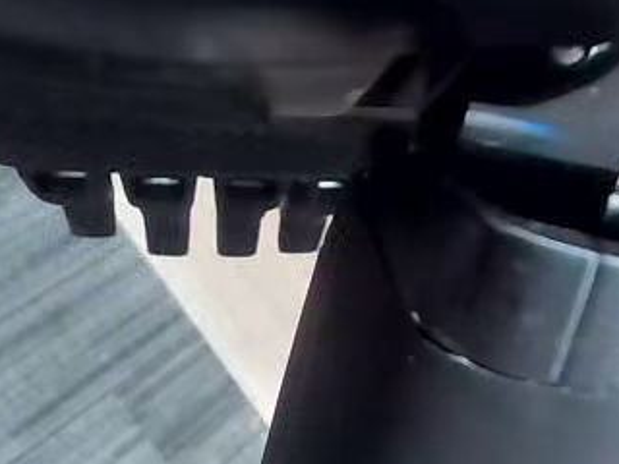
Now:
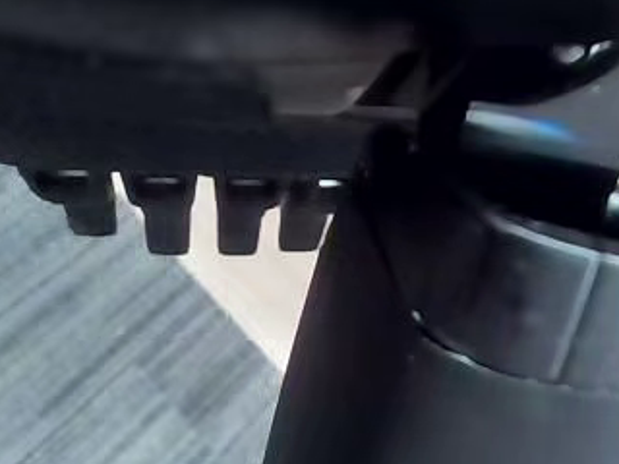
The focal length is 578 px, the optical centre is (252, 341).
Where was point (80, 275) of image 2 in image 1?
[70, 297]
